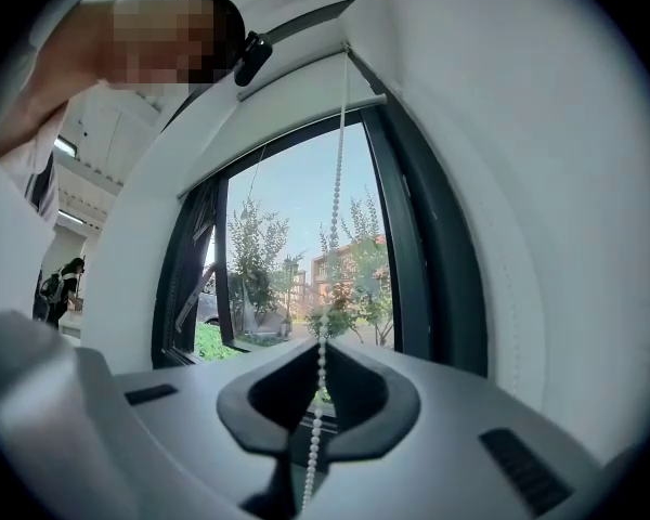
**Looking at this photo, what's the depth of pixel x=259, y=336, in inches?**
The camera is 21.0 inches from pixel x=259, y=336.

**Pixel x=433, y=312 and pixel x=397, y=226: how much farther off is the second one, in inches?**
Around 1.6 inches, I think.

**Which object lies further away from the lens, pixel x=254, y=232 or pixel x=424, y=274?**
Farther: pixel x=254, y=232

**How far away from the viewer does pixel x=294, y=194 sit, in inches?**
That's 20.2 inches.

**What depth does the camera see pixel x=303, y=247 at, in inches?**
About 19.2 inches from the camera.

